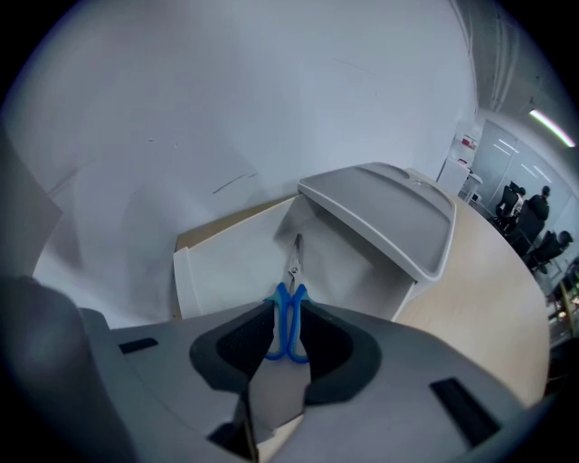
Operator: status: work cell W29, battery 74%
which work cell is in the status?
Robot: W29
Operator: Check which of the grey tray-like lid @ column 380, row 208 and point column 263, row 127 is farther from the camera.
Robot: Point column 263, row 127
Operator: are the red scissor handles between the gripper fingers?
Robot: the handles are blue, not red
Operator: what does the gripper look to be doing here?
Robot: putting scissors into or taking them out of a box
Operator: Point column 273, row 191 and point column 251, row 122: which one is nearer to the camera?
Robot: Point column 251, row 122
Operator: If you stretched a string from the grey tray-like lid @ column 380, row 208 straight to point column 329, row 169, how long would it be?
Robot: 25.0 cm
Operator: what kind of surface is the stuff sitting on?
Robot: light wood-look tabletop
